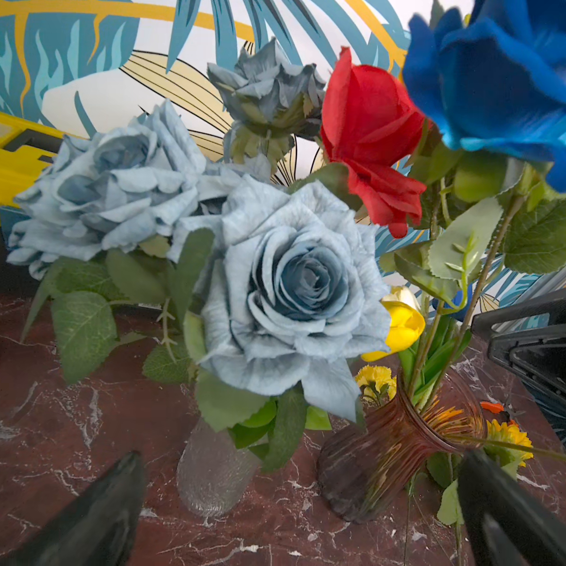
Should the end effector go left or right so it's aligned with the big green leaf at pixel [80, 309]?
left

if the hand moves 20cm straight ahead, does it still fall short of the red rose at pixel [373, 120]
no

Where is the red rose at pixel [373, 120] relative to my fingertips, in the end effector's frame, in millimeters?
right: 37 / up: 84 / forward: 118

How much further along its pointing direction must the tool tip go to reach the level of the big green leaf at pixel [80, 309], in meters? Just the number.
0.069

